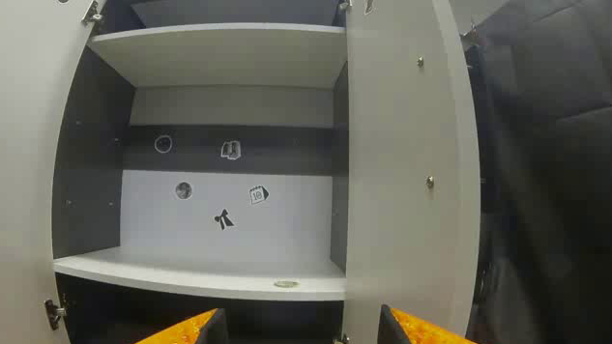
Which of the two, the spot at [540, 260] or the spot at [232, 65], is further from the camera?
spot at [540, 260]
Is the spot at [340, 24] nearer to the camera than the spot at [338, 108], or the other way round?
spot at [340, 24]
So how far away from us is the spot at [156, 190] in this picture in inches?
24.8
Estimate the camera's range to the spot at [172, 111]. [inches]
25.7
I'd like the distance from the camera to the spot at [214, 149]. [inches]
25.8
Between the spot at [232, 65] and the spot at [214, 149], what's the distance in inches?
8.3
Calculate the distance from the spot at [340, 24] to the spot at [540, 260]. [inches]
35.7
